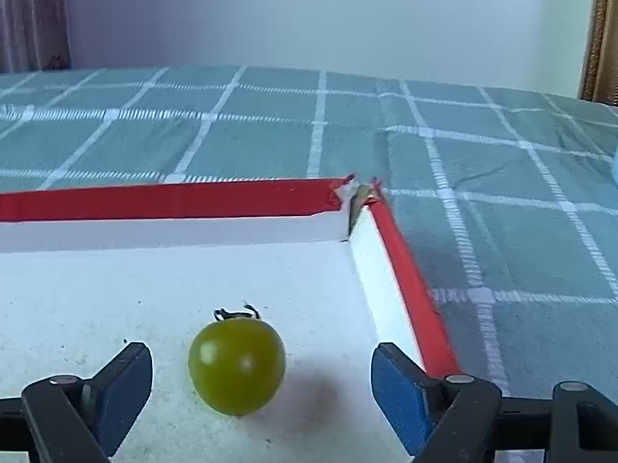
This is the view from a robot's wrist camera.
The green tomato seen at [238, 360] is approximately 4 cm in width.
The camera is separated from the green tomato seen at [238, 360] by 17 cm.
